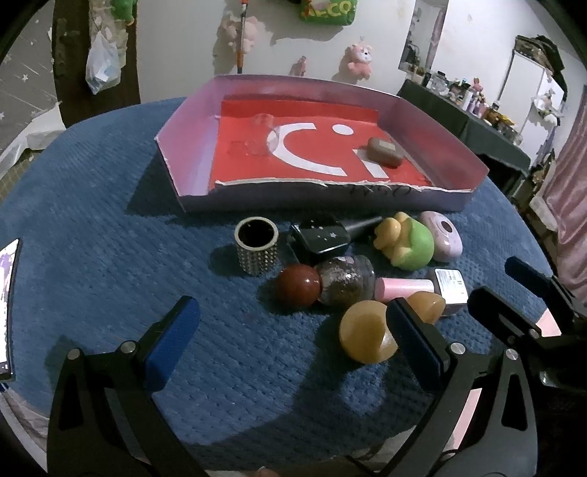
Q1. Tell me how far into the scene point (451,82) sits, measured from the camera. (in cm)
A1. roughly 110.6 cm

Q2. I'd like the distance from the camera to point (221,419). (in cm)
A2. roughly 8.3 cm

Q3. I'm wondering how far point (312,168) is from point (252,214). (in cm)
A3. roughly 9.0 cm

